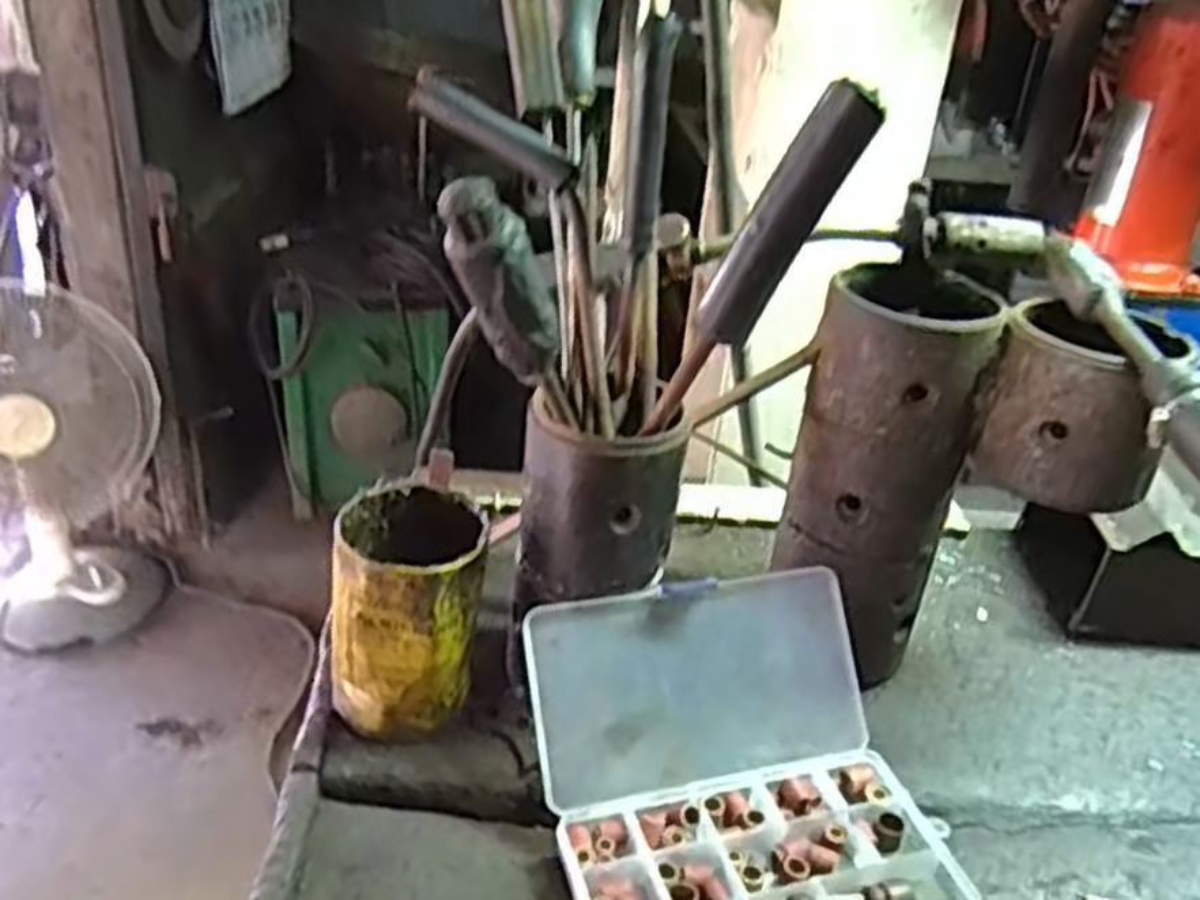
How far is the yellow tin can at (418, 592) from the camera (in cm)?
53.6
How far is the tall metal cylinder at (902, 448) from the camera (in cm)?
57.6
